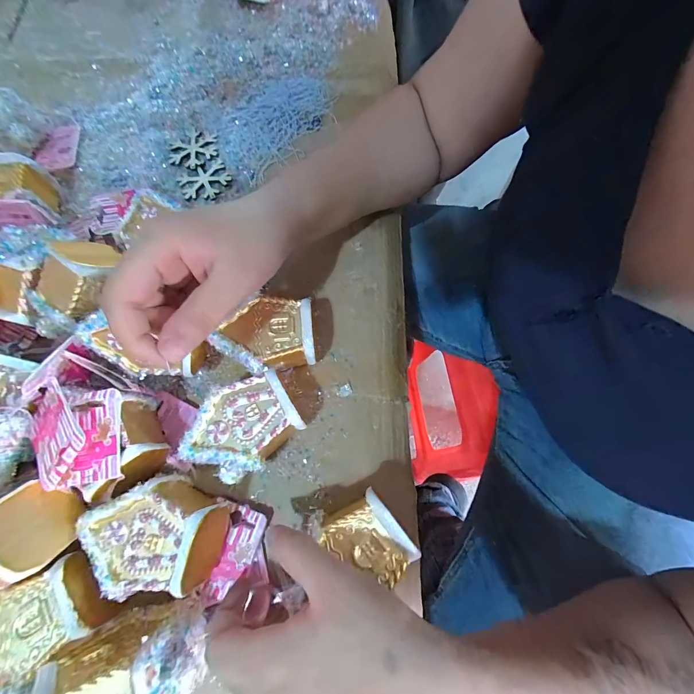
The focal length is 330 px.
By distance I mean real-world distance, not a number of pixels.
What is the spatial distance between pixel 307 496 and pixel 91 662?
148 mm

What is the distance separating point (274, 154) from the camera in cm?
36.2

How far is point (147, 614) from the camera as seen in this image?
0.22 metres

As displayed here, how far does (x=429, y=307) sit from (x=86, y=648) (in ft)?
1.49

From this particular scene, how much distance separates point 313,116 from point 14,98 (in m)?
0.30

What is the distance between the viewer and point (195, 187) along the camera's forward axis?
342 mm

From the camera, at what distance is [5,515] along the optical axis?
0.643ft

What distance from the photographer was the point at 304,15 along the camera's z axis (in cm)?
42.5

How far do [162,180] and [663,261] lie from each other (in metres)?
0.43

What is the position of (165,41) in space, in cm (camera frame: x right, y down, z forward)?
(-22.6, -38.0, 41.0)

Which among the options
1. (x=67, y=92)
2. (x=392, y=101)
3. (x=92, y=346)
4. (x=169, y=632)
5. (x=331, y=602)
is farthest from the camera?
(x=67, y=92)

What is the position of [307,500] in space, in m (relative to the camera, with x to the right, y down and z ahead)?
(-0.031, 0.120, 0.258)

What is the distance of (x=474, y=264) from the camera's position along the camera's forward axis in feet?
1.45

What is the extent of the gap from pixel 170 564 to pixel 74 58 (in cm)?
58.0

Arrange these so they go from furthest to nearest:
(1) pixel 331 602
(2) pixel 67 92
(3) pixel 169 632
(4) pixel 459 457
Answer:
1. (4) pixel 459 457
2. (2) pixel 67 92
3. (3) pixel 169 632
4. (1) pixel 331 602

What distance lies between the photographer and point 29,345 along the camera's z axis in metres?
0.30

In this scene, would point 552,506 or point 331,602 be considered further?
point 552,506

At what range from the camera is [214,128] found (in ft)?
1.19

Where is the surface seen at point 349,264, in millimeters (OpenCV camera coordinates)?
(2, -81, 320)

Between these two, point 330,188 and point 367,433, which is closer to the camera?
point 330,188

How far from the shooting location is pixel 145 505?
21.2 centimetres

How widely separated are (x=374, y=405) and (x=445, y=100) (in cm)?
27.2

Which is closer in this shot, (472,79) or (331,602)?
(331,602)
